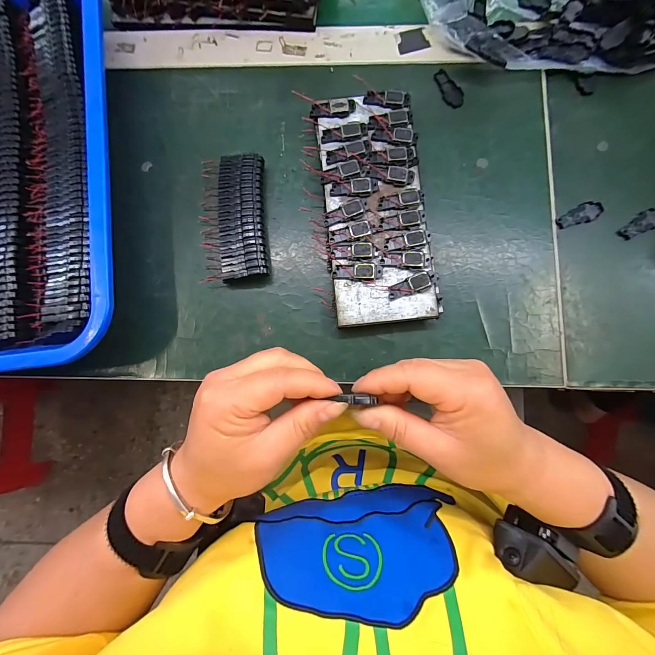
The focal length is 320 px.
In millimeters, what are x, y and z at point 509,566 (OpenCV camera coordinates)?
(119, 156, 208)

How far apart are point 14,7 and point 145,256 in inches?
10.14

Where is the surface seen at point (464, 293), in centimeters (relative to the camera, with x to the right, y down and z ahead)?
(11.6, -2.9, 27.0)

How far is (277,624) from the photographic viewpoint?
0.562ft

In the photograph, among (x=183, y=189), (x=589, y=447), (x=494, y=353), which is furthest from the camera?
(x=589, y=447)

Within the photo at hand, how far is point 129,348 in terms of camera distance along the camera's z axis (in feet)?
0.884

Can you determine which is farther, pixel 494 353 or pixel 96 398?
pixel 96 398

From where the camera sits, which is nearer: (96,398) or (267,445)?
(267,445)

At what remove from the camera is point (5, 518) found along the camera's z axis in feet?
3.502

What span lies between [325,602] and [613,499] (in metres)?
0.188

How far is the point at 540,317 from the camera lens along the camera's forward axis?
10.40 inches

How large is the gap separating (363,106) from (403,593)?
358mm

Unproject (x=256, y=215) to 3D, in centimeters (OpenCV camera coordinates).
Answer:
(-5.9, -9.4, 26.8)

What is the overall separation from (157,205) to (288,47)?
0.196 m

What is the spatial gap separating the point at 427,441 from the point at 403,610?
3.78 inches

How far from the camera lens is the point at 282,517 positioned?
0.228 metres

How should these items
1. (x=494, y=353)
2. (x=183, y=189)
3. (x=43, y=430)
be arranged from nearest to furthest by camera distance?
(x=494, y=353), (x=183, y=189), (x=43, y=430)

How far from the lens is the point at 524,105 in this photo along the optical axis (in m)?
0.291

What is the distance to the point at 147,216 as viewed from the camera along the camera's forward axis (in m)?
0.286

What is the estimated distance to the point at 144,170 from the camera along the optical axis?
292mm

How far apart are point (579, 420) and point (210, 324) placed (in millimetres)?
1066

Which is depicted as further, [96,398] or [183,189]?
[96,398]

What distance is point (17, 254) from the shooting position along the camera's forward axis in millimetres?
255
